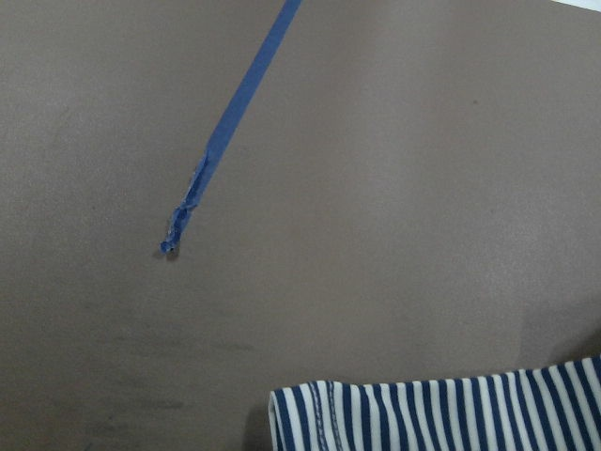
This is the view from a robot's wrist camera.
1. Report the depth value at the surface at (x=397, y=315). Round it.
roughly 0.18 m
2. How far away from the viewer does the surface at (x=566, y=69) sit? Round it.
roughly 0.26 m
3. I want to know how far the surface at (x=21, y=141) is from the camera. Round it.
roughly 0.21 m
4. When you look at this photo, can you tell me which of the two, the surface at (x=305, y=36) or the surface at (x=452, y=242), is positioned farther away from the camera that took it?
the surface at (x=305, y=36)
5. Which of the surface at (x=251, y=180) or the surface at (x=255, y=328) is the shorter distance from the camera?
the surface at (x=255, y=328)
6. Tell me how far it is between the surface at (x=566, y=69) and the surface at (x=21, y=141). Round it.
roughly 0.31 m
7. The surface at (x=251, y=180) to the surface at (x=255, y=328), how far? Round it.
roughly 0.07 m
